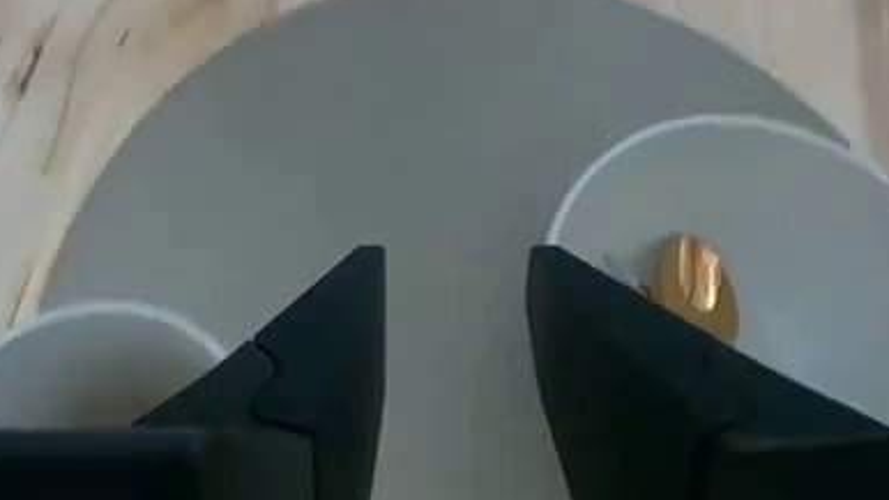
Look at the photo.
How far must I push the gripper forward so the fingertips line up with the gold spoon at pixel 692,282?
Estimated 155 mm.
Would you say the white cup at pixel 79,355 is left or right of the gripper?
The white cup at pixel 79,355? left.
The gripper needs to line up with the gold spoon at pixel 692,282; what side-to-side move does that take?
Best guess: 103 mm right.
Estimate how much forward motion is left before the fingertips draw even with the white cup at pixel 79,355.
That'd be 65 mm.
